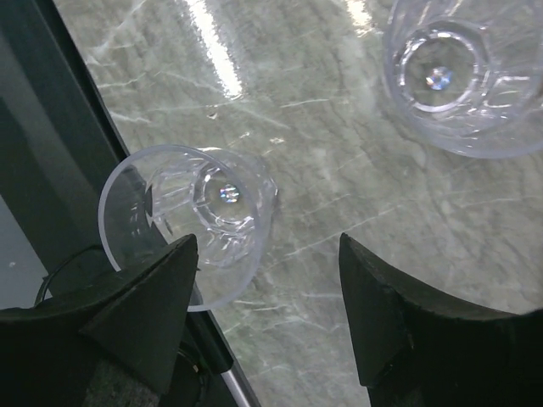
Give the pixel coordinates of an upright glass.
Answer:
[207, 215]

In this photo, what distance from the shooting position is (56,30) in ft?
0.786

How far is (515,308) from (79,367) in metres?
0.264

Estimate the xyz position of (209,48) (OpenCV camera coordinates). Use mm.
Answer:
(-46, -103, 223)

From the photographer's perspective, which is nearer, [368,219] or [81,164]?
[368,219]

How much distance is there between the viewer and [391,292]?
8.2 centimetres

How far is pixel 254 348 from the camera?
0.274m

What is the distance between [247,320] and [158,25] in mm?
228

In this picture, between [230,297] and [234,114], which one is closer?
[234,114]

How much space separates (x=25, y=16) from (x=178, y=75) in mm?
121

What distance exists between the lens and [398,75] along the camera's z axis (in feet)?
0.678

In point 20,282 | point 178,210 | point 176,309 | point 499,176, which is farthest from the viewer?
point 20,282

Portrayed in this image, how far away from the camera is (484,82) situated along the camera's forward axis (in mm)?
199

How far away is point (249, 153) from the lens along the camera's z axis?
0.235 m

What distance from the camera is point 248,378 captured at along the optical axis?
0.282m

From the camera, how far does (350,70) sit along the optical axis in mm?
211

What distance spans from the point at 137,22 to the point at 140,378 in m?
0.228

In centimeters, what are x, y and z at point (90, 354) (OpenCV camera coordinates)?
(-3.7, 3.1, 6.6)
